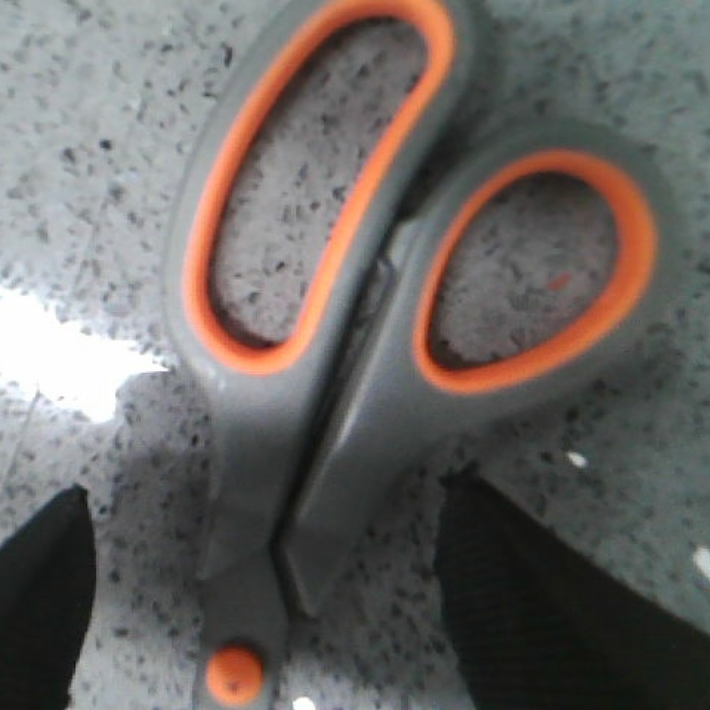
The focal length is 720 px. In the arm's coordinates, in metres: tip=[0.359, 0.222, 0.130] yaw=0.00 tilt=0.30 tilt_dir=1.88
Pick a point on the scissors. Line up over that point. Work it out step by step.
Scissors: at (309, 370)
Spot straight below the gripper: (277, 522)
Offset right in the picture: about 0.007 m
Offset up in the picture: about 0.026 m
Picture right, in the arm's axes = (cos(yaw), sin(yaw)) = (cos(0.00), sin(0.00)) = (1.000, 0.000)
Picture up, in the arm's axes = (-sin(yaw), cos(yaw)) = (0.000, 1.000)
Move = offset right * picture right + offset up * picture up = 0.007 * (1.000, 0.000) + 0.026 * (0.000, 1.000) = (0.007, 0.026) m
Goal = tip + move = (0.359, 0.222) + (0.007, 0.026) = (0.366, 0.248) m
Length of the move = sqrt(0.007^2 + 0.026^2) = 0.027 m
Lined up already (within 0.02 m)? 0.027 >= 0.02, so no
